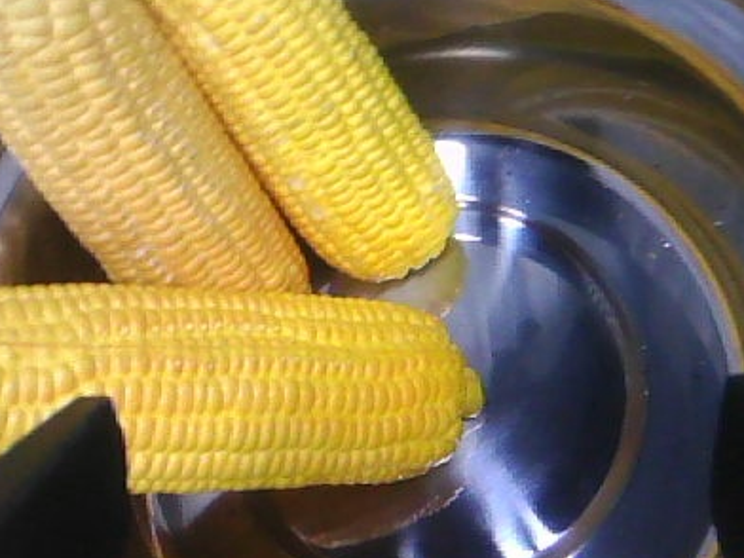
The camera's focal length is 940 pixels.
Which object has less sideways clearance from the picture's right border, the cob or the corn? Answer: The cob
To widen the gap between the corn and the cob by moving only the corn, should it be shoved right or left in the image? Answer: Left
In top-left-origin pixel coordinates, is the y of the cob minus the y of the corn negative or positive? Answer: Positive
